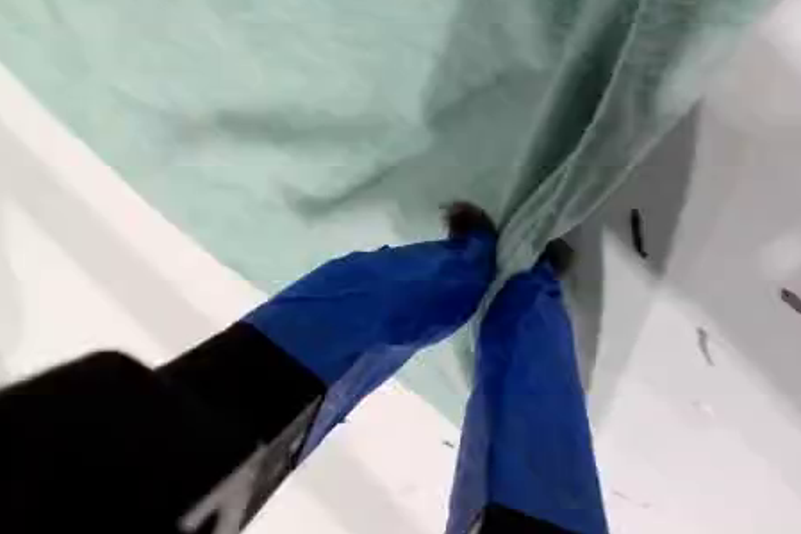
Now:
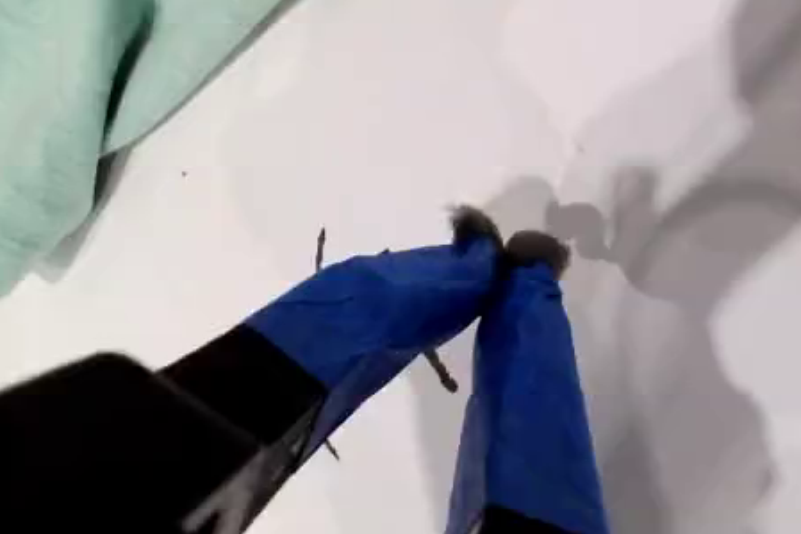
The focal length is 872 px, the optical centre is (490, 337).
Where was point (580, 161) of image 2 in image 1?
out of view
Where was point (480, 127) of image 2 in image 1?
out of view
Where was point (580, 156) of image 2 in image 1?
out of view
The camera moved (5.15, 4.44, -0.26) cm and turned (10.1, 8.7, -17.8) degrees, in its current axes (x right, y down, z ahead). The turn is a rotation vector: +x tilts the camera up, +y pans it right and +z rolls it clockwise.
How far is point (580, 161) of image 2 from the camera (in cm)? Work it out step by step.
Match in image 1: out of view, so can't triangulate
Depth ≈ 18.3 cm
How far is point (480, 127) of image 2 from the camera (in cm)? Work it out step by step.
Match in image 1: out of view, so can't triangulate
Depth ≈ 19.3 cm
